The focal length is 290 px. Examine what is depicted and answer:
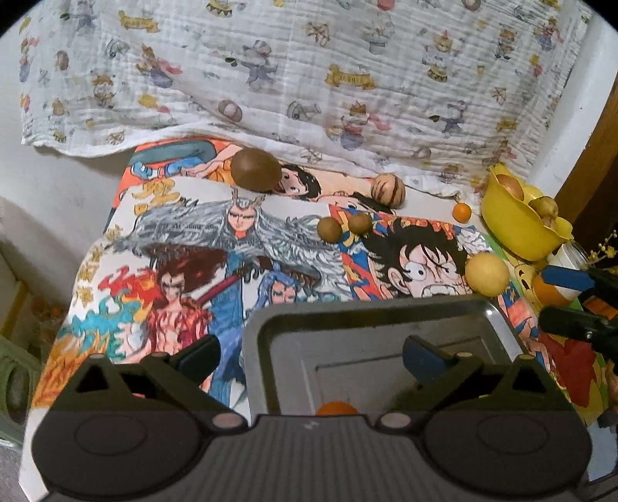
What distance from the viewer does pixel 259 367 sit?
186 mm

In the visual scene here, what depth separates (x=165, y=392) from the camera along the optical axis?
7.1cm

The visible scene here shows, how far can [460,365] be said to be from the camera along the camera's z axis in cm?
8.7

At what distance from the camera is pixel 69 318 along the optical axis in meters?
0.164

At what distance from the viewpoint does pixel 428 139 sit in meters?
0.406

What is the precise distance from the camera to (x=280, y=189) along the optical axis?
36.6cm

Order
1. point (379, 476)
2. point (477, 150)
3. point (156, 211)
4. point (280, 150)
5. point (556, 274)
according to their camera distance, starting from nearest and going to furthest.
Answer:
point (379, 476) → point (556, 274) → point (156, 211) → point (280, 150) → point (477, 150)

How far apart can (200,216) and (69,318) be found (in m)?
0.170

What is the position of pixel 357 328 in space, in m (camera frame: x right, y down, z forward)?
(0.040, 0.053, 0.246)

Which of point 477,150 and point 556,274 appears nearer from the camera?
point 556,274

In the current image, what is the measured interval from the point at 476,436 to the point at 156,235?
28.7cm

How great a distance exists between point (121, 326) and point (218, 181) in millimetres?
223

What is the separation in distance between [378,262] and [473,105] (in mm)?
325

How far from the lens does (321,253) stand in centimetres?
30.1

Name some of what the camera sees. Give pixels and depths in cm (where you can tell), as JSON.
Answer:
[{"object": "metal tray", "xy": [270, 332], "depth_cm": 21.7}, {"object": "yellow fruit", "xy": [488, 275], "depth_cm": 30.1}, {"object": "orange", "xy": [336, 408]}]

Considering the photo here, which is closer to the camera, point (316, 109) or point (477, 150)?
point (316, 109)

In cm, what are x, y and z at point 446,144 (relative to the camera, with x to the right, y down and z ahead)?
(22.9, -20.9, 41.6)

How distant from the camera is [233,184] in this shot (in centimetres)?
34.3
